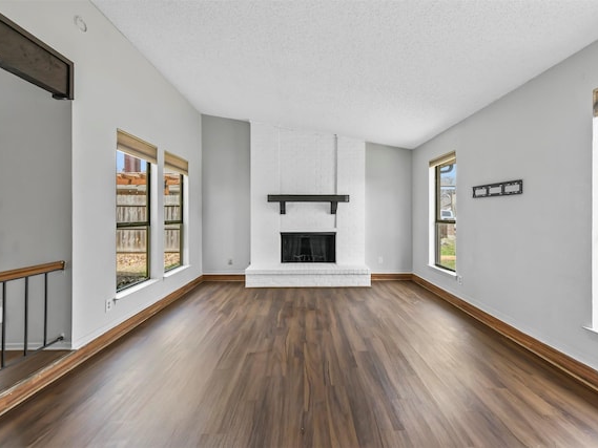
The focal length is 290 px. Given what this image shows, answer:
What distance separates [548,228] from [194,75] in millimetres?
4241

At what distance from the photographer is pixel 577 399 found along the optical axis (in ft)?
6.15

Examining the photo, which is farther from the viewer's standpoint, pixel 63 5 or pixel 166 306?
pixel 166 306

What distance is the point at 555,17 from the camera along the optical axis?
6.07 feet

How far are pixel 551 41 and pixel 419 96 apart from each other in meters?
1.27

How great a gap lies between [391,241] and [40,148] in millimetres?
5187

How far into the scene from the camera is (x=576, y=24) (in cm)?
190

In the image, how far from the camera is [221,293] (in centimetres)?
474

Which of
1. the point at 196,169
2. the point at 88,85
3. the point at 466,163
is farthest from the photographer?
the point at 196,169

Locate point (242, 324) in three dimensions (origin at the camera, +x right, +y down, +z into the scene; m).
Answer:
(-0.64, 1.15, 3.31)

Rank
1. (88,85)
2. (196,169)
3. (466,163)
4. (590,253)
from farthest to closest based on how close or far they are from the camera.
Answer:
(196,169) → (466,163) → (88,85) → (590,253)

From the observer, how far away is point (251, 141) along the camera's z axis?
5.49m

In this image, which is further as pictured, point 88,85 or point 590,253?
point 88,85

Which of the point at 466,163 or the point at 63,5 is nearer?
the point at 63,5

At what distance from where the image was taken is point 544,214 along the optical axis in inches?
99.2

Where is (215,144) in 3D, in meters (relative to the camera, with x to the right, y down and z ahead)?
(-1.59, -1.54, 5.63)

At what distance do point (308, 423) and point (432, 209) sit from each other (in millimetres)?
4232

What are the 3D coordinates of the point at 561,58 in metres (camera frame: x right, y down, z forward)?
(2.12, -1.34, 2.29)

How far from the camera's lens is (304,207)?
555 cm

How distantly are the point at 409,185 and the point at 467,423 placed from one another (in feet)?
15.1

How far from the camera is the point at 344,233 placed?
18.1ft

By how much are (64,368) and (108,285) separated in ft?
2.56

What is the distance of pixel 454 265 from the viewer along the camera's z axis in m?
4.23
